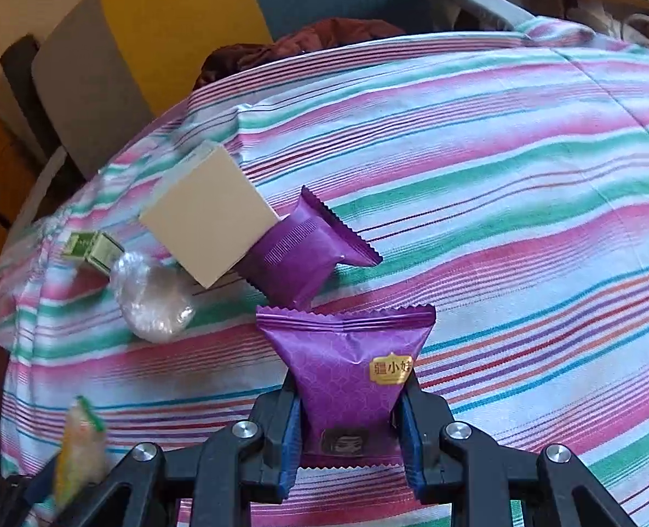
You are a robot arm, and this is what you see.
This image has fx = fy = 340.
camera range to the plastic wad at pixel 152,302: 7 inches
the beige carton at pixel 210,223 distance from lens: 6 inches
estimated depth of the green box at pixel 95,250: 9 inches
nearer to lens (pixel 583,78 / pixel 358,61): pixel 583,78
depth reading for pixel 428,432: 3 inches
